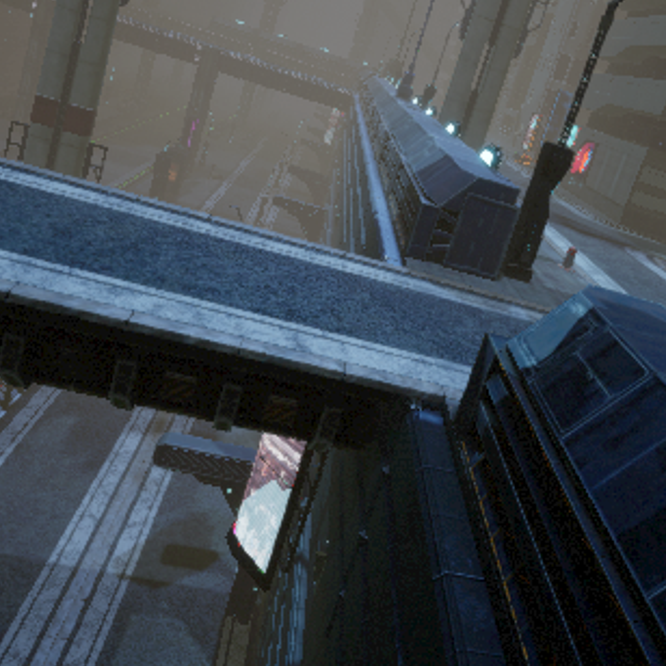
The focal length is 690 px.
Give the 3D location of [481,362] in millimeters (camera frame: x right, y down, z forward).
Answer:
(1636, 272, 7468)

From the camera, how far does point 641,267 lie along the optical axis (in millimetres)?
20626

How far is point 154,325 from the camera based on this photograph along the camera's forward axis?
27.1ft

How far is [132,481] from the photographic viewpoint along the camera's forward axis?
25515 millimetres

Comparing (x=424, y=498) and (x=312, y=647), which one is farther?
(x=312, y=647)

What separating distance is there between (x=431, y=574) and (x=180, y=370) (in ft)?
15.5

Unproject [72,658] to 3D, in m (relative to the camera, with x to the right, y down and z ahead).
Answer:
(-5.96, 7.48, 19.32)

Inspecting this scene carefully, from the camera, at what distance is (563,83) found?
2029 inches

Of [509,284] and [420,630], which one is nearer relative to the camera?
[420,630]

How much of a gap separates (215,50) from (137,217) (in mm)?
53241

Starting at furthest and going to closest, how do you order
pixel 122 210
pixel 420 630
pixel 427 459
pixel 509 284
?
pixel 509 284, pixel 122 210, pixel 427 459, pixel 420 630

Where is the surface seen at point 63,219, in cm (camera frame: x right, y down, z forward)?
(-381, -175, 1060)

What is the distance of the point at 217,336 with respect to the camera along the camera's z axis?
8.42 metres

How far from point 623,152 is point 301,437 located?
25.4m

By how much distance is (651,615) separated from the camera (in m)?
3.84

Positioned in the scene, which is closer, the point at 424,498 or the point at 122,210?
the point at 424,498

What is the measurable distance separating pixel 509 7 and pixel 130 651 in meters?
24.9

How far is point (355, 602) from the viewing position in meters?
8.72

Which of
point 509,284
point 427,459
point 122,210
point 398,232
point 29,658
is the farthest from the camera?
point 29,658

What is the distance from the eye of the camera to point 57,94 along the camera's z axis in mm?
27856

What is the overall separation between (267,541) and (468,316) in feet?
36.3

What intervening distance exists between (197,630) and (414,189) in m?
13.3

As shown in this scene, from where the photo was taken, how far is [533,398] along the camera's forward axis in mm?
6137
